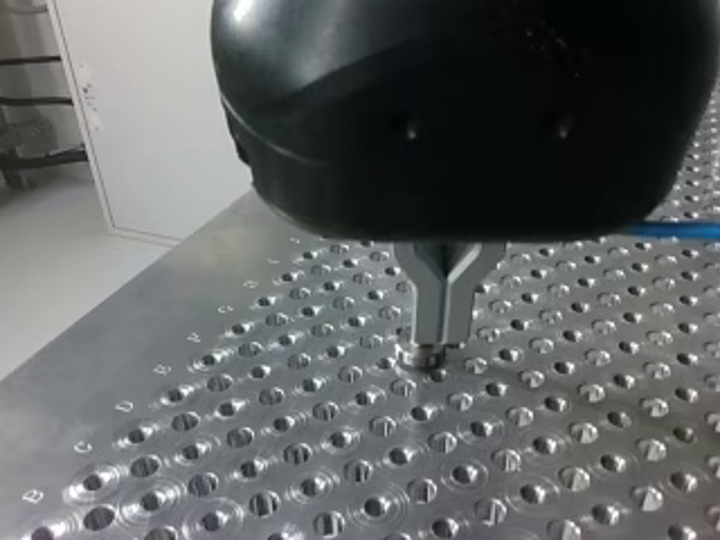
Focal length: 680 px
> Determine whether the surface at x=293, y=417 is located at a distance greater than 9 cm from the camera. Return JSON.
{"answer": true}
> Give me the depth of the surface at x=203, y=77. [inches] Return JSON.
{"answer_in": 55.1}
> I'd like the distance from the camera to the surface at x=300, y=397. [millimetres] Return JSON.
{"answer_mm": 233}
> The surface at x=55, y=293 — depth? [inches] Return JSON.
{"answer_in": 60.4}
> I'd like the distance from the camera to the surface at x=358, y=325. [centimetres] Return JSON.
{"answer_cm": 27.2}
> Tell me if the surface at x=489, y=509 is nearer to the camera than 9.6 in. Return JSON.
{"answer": true}
